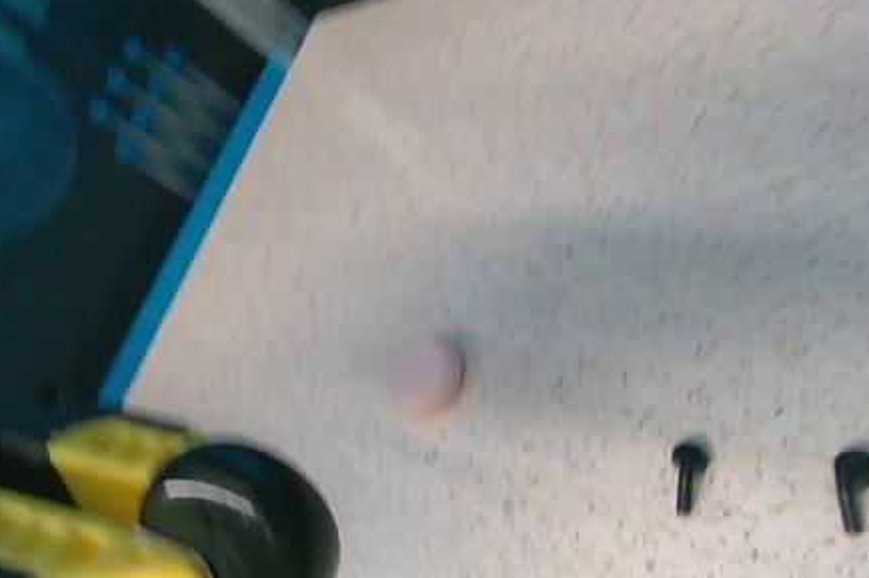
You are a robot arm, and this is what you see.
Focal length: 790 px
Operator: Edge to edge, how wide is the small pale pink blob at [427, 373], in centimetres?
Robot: about 4 centimetres
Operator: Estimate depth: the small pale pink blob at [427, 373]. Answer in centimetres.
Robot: about 47 centimetres
